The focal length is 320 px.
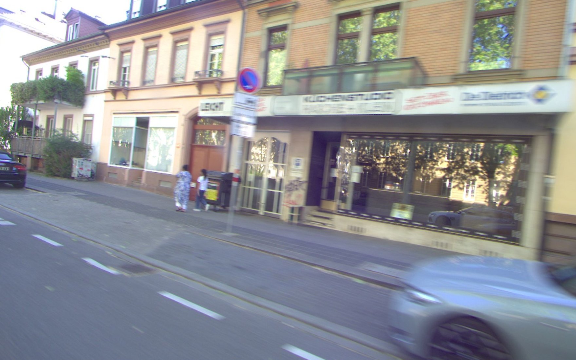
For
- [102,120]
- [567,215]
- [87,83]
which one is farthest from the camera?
[87,83]

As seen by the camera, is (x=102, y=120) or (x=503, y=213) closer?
(x=503, y=213)

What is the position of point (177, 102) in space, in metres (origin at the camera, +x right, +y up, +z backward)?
(-5.14, 3.46, -15.50)

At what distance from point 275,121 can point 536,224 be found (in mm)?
8493

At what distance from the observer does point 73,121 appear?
69.8 feet

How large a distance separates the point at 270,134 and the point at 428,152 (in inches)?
236

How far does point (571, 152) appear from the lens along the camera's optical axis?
731cm

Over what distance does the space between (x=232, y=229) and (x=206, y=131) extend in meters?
8.69

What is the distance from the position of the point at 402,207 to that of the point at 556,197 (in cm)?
363

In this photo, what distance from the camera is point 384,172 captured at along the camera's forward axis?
15324 millimetres

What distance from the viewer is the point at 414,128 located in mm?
9281

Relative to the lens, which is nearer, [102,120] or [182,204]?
[182,204]

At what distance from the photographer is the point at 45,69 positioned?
24.2 meters

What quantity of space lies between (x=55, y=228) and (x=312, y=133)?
24.9 feet

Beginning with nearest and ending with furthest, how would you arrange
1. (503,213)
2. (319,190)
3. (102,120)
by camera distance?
(503,213)
(319,190)
(102,120)

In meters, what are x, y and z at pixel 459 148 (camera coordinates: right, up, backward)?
(5.50, 0.96, -10.23)

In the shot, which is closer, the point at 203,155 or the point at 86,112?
the point at 203,155

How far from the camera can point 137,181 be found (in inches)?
697

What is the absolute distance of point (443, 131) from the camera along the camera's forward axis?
8.82 metres

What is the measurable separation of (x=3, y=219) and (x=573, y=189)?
515 inches

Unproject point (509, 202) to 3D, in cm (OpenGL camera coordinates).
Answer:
(559, -55, -794)

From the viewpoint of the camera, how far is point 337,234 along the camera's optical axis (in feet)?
30.9

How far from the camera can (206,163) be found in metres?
14.6
